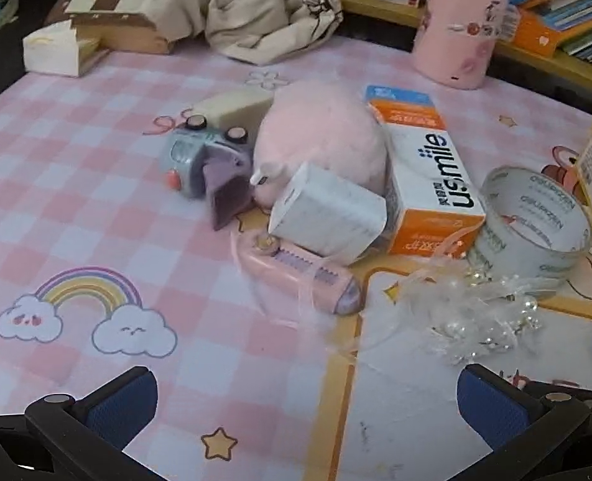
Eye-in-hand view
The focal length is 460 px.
less depth (the point at x=307, y=335 vs the point at x=442, y=435)	point at x=442, y=435
lens-to-point at x=521, y=314 distance (centimeters)	25
distance from the point at x=307, y=335 to the point at x=324, y=467 (centimeters)	7
extra depth of the point at x=170, y=207 over the point at x=120, y=345 (centimeters)	7
excess range of the point at x=360, y=332 relative to the point at x=324, y=467 (centimeters)	5
measured distance the point at x=521, y=314 to the point at x=360, y=332 (centimeters)	10
